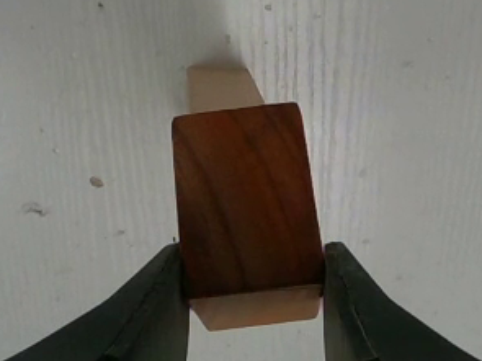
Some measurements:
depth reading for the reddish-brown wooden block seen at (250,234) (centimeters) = 14.2
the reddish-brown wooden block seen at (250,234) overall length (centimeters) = 5.0
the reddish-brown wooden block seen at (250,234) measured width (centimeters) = 3.0
